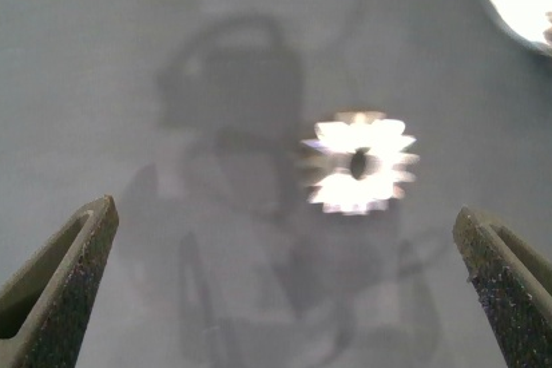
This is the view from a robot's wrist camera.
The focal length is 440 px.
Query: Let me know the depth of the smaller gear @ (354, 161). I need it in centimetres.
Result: 19.8
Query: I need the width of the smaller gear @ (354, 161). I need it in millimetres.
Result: 51
